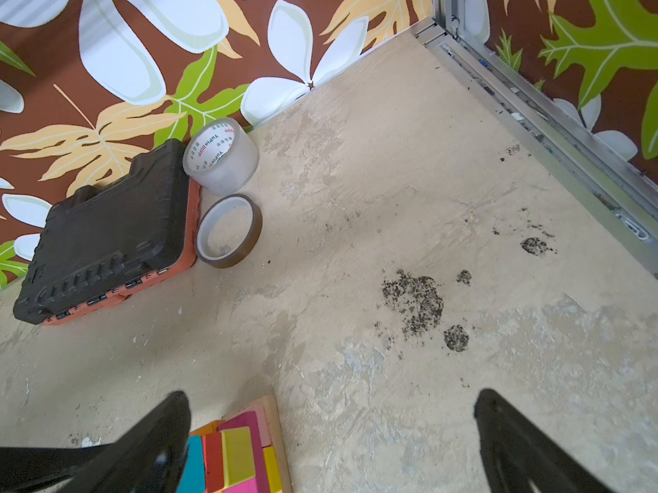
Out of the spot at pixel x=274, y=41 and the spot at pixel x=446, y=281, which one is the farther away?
The spot at pixel x=274, y=41 lies farther out.
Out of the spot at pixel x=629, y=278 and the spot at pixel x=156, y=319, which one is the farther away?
The spot at pixel x=156, y=319 lies farther out.
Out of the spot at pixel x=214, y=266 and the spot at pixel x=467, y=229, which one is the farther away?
The spot at pixel x=214, y=266 lies farther out.
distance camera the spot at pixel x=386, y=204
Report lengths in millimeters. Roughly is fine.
It's 306 mm away.
